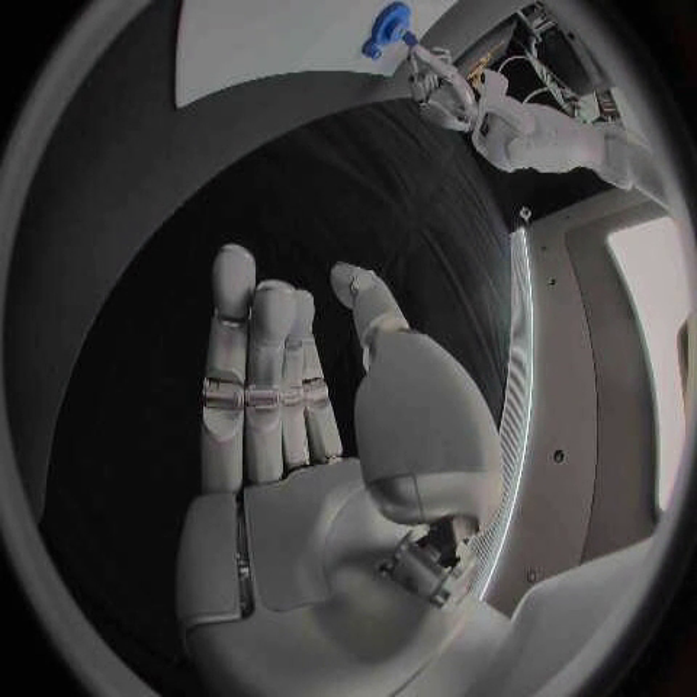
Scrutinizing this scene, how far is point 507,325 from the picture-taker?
1.516 metres

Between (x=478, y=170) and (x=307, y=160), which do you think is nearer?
(x=307, y=160)

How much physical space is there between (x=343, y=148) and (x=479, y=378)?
1349 mm

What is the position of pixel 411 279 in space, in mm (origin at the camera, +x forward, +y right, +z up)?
(868, 324, 261)

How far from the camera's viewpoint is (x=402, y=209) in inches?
35.06

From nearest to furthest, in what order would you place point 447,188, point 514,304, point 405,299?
point 405,299 < point 447,188 < point 514,304

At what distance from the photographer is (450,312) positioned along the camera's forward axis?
100.2cm

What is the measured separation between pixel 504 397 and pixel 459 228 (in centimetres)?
120.8

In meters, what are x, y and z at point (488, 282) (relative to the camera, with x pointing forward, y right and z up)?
(1.349, 1.228, 0.448)

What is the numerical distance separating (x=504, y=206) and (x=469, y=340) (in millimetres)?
2445

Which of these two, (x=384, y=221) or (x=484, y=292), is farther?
(x=484, y=292)

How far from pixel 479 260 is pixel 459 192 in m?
0.506

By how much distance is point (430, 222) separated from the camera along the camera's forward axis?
1.000 metres

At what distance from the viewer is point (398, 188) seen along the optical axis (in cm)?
89.6

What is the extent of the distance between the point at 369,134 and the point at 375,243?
1.975 feet

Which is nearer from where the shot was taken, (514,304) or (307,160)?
(307,160)

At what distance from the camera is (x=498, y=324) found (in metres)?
1.388

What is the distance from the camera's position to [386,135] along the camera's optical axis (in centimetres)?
91.3

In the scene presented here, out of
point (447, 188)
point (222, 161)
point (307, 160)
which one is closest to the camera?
point (222, 161)

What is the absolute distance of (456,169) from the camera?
1.356 m

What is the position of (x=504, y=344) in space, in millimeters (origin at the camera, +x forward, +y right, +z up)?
(1433, 1477, 29)

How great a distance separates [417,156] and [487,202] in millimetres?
1363

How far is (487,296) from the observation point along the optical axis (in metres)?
1.300
